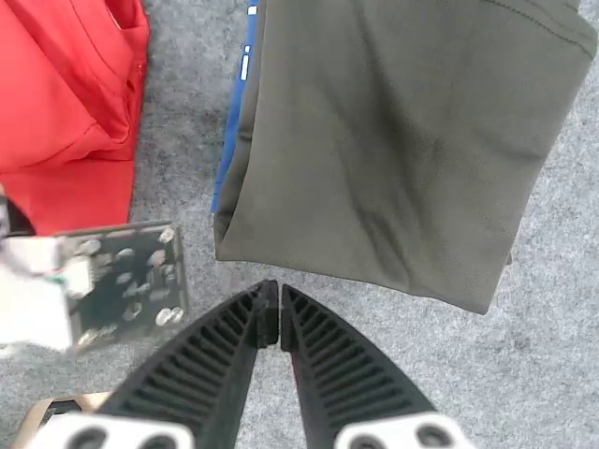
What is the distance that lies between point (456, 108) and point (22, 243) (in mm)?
179

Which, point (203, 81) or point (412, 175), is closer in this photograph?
point (412, 175)

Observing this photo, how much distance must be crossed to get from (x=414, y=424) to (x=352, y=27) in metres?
0.183

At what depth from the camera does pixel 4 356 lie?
0.824 ft

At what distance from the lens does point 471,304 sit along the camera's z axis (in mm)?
209

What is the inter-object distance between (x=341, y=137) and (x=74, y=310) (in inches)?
5.51

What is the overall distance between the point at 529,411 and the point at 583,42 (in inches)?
10.56

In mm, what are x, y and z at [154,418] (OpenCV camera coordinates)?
(-27, 34, 74)

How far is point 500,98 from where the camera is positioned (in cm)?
19.2

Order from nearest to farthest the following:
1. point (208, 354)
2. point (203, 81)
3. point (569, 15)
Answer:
point (208, 354) → point (569, 15) → point (203, 81)

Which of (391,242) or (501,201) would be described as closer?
(501,201)

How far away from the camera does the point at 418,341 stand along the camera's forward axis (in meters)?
0.300

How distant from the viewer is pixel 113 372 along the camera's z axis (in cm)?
26.5

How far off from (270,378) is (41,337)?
17.7 cm

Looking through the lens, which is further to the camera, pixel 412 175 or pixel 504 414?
pixel 504 414

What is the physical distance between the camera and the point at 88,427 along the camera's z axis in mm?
68

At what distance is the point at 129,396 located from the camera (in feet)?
0.259

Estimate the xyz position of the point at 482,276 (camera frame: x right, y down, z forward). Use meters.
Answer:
(0.083, 0.024, 0.202)

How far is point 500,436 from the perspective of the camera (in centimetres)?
32.5

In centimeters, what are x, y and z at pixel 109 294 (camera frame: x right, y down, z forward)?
(-6.3, 2.2, 13.4)

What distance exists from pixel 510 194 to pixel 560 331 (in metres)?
0.187

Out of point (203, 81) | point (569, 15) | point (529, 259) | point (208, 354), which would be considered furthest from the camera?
point (529, 259)

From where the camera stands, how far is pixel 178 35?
0.240 metres
